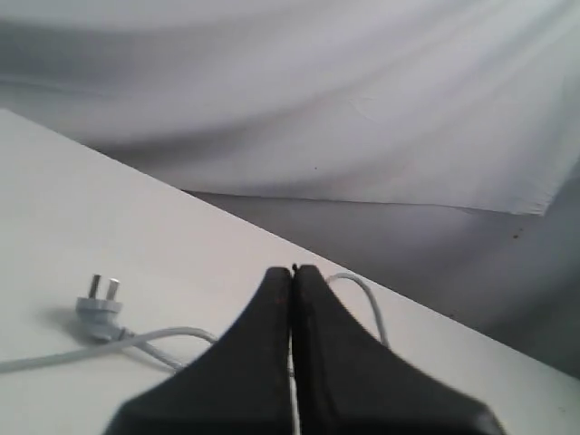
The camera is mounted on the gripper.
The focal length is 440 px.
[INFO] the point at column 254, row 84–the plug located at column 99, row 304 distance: 0.605 m
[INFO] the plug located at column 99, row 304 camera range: 0.366 m
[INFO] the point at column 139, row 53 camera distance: 0.837 m
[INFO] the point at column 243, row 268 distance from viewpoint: 0.592 m
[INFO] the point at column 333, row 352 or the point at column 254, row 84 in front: The point at column 333, row 352
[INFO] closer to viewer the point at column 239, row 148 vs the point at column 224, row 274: The point at column 224, row 274
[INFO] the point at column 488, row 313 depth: 1.133 m
